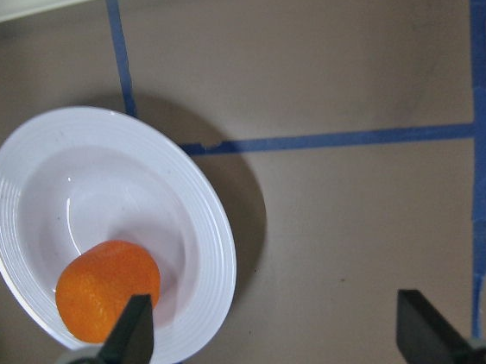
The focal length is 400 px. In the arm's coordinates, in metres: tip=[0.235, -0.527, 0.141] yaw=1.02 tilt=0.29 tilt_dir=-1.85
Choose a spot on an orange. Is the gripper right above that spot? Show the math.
Orange: pixel (116, 269)
Going straight down, the gripper lands at: (311, 199)
Error right in the picture ≈ -0.136 m
Error up in the picture ≈ -0.047 m
Picture right, in the arm's axes = (cos(yaw), sin(yaw)) = (cos(1.02), sin(1.02)) = (0.523, 0.852)
Picture up, in the arm's axes = (-sin(yaw), cos(yaw)) = (-0.852, 0.523)
Move = error right · picture right + error up · picture up = -0.136 · (0.523, 0.852) + (-0.047) · (-0.852, 0.523) = (-0.031, -0.140) m
New position = tip + move = (0.235, -0.527) + (-0.031, -0.140) = (0.204, -0.667) m
Length of the move = √((-0.031)² + (-0.140)²) = 0.143 m
Lined up (within 0.02 m)? 0.143 ≥ 0.02, so no
